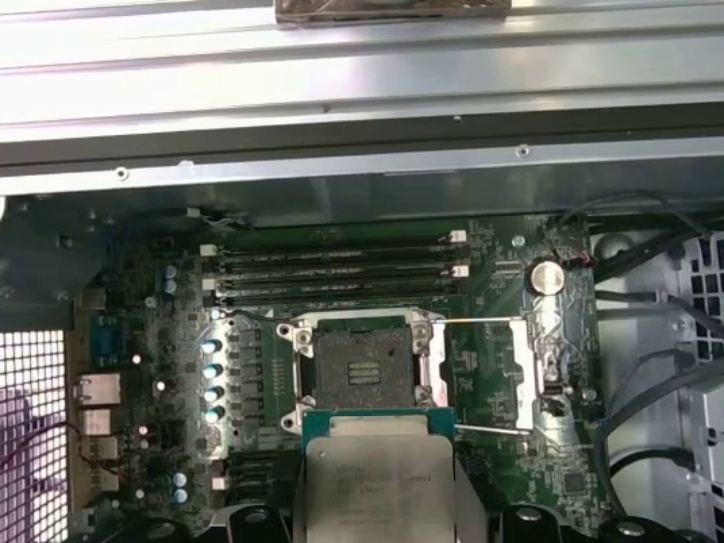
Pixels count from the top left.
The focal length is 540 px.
the cpu cover at (492, 373) depth value: 32.5 centimeters.
pixel (686, 33) depth value: 35.8 centimeters.
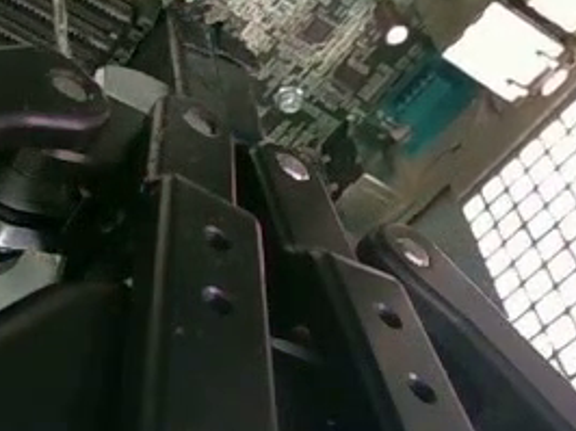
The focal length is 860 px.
pixel (384, 289) depth value: 10.3 centimeters.
pixel (442, 276) depth value: 12.1 centimeters.
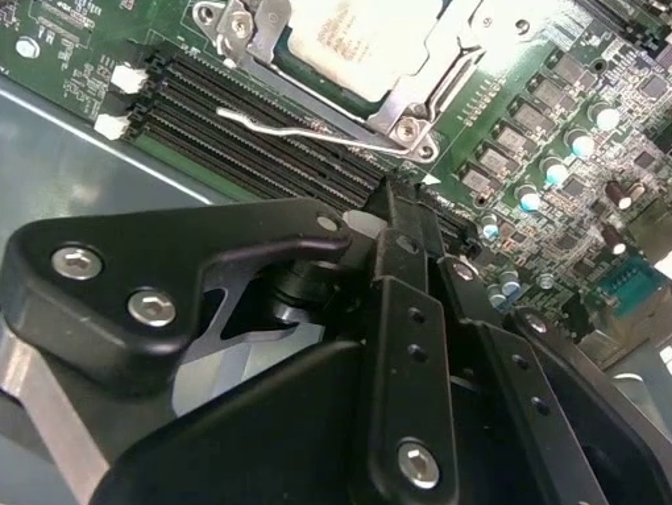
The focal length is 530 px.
pixel (638, 207) depth value: 20.7 centimeters.
the cpu at (365, 19) depth value: 17.0 centimeters.
